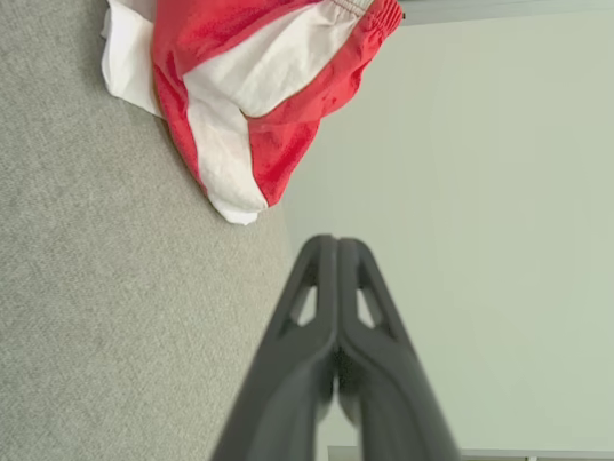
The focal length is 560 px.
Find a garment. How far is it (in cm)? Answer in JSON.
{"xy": [262, 23], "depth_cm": 24.4}
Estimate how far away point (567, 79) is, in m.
0.764
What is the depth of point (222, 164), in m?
0.305
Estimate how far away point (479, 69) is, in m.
0.770
